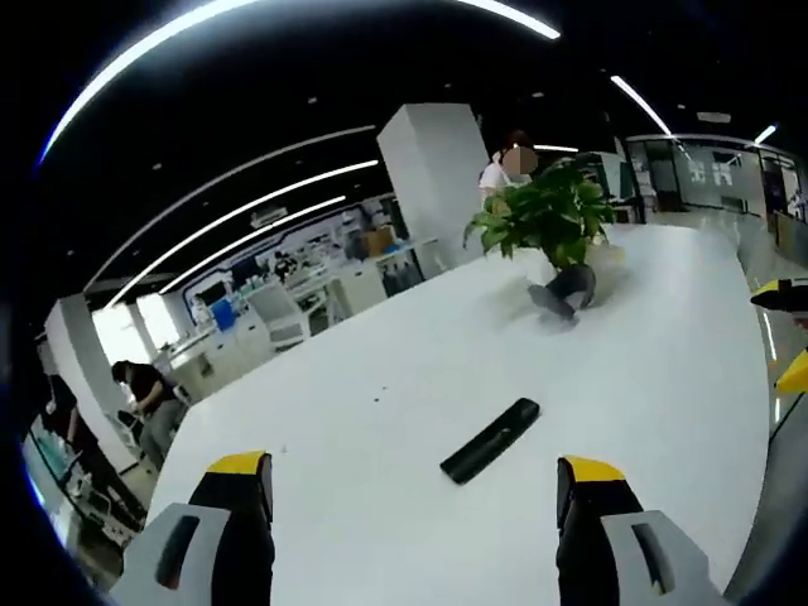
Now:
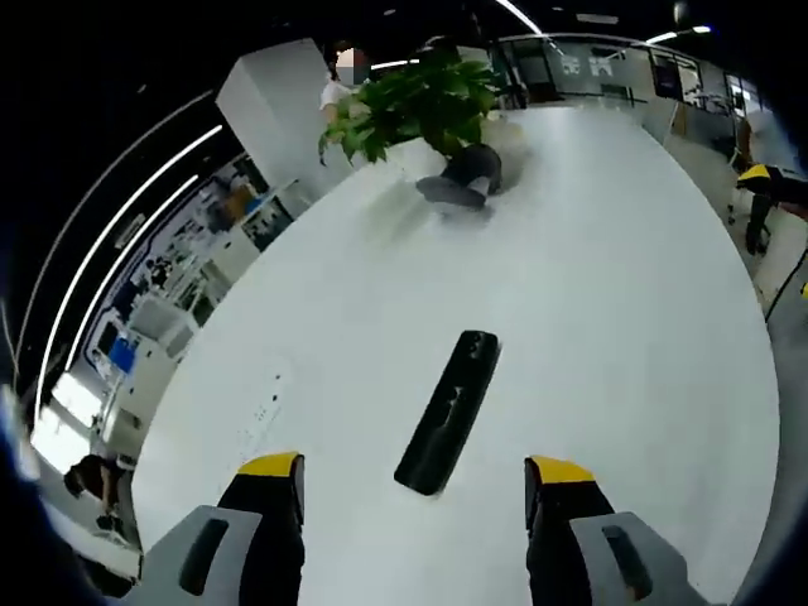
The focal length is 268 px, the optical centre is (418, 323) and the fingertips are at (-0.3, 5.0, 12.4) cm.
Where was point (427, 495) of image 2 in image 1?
[457, 481]
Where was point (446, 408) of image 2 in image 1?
[495, 434]
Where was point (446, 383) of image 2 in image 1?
[498, 423]
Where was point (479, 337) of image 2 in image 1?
[531, 404]
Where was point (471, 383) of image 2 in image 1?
[513, 427]
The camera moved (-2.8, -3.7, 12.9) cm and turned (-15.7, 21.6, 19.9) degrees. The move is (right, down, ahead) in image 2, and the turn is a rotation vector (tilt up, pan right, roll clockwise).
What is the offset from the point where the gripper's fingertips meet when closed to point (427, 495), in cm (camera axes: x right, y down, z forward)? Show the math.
Same point in image 1: (457, 481)
Lens distortion: significant, but it mostly cancels in the depth
Without the rotation = (457, 481) rotated by (15.7, -21.6, -19.9) degrees = (392, 390)
Parallax in y = 390 - 495 = -105 px
Pixels from centre = 390 - 323 = 67 px
Depth = (focal length × move down - pixels from centre × move ahead) / parallax = (268 × (-3.7) - 67 × 12.9) / (-105) = (-991.6 - 864.3) / (-105) = -1855.9 / (-105) = 17.7 cm
Right of the camera ≈ 0.7 cm
Down from the camera ≈ 13.3 cm
Offset = (right, down, depth) - fingertips = (0.7, 13.3, 17.7) - (-0.3, 5.0, 12.4) = (1.0, 8.3, 5.3) cm
Is that point where the fingertips would close? no
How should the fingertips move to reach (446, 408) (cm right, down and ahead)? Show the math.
Same point in image 1: (495, 434)
Lens distortion: too large to triangulate
Estimated depth ≈ 21.2 cm
Right of the camera ≈ 2.3 cm
Down from the camera ≈ 7.0 cm
Offset = (right, down, depth) - fingertips = (2.3, 7.0, 21.2) - (-0.3, 5.0, 12.4) = (2.6, 2.0, 8.8) cm
Is that point where the fingertips would close? no
